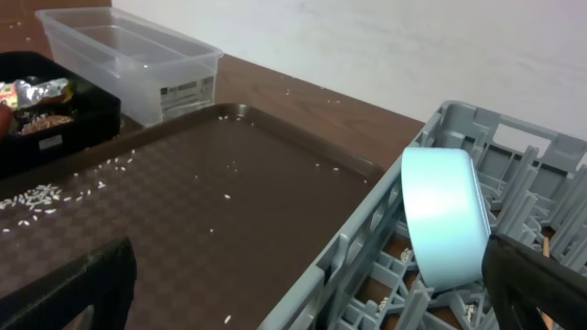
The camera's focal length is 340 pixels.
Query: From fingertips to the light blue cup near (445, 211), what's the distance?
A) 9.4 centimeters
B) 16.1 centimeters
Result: B
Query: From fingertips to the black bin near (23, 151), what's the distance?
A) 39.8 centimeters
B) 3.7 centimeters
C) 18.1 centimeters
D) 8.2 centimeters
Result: A
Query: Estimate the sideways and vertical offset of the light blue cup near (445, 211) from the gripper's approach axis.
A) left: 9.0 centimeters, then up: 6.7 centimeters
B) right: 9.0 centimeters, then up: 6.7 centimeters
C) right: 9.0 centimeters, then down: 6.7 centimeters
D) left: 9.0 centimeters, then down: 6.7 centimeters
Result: C
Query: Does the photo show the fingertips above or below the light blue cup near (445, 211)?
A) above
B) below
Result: B
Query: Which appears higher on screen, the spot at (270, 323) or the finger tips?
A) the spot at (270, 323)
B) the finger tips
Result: B
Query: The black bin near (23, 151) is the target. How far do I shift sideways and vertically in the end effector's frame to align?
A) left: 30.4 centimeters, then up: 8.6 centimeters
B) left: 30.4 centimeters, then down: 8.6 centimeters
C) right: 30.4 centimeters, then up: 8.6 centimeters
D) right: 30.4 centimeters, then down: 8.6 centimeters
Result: B
